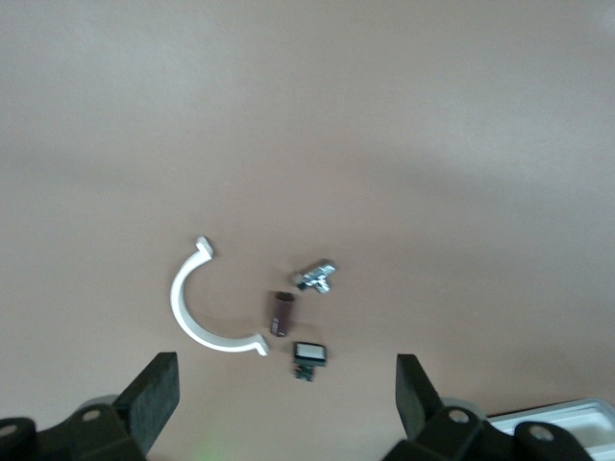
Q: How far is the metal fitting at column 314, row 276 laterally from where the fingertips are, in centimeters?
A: 1.6cm right
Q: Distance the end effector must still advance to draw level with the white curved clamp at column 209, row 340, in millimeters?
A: around 379mm
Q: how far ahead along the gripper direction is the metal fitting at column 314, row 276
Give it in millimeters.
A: around 363mm
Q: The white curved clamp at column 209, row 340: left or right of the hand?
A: left
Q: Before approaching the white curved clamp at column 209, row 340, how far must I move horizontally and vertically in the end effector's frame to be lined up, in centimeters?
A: 14.0cm left and 12.9cm down
